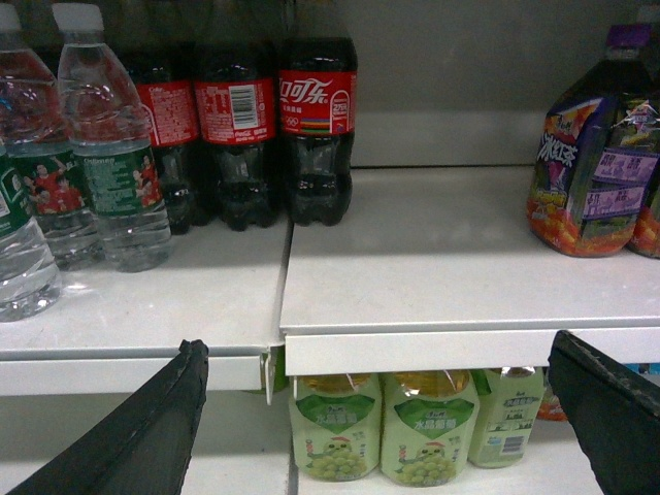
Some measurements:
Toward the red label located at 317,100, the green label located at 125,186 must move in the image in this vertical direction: up.
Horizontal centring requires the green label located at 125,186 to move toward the right.
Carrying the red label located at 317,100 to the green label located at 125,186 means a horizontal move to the left in the frame.
